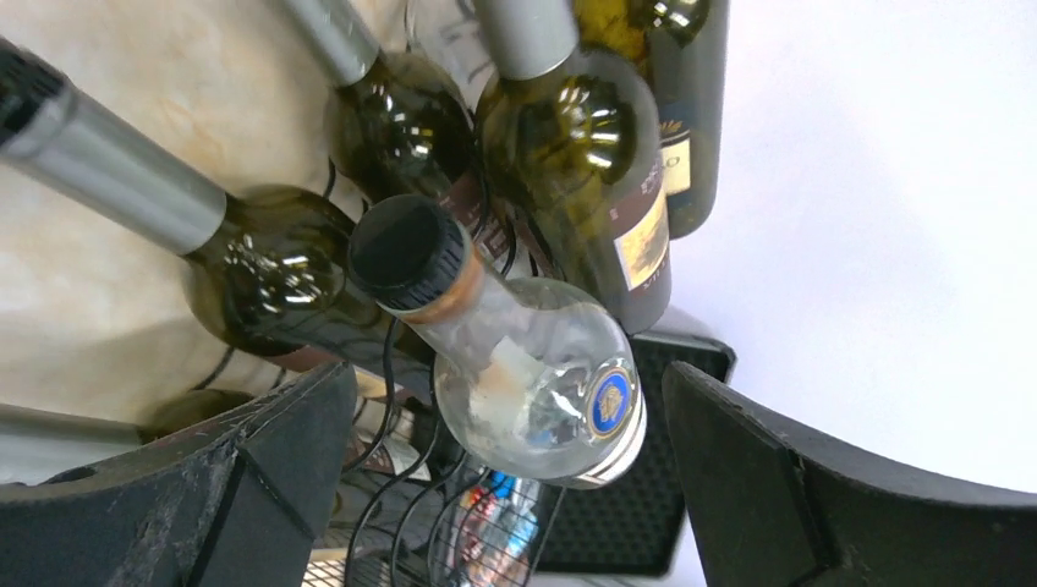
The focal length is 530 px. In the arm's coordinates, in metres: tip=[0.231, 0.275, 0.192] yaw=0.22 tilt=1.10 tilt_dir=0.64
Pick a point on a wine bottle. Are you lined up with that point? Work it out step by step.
Wine bottle: pixel (566, 103)
Going straight down, the gripper lands at: (248, 282)
Error right in the image ≈ 0.069 m
Error up in the image ≈ 0.061 m
Image right, in the arm's axes = (cos(yaw), sin(yaw)) = (cos(0.22), sin(0.22)) = (0.976, 0.218)
Image up, in the arm's axes = (-sin(yaw), cos(yaw)) = (-0.218, 0.976)
Move = error right × image right + error up × image up = 0.069 × (0.976, 0.218) + 0.061 × (-0.218, 0.976) = (0.054, 0.075) m
Target = tip + move = (0.231, 0.275) + (0.054, 0.075) = (0.285, 0.350) m
Distance to move = √(0.054² + 0.075²) = 0.092 m
Lined up (within 0.02 m)? 0.092 ≥ 0.02, so no
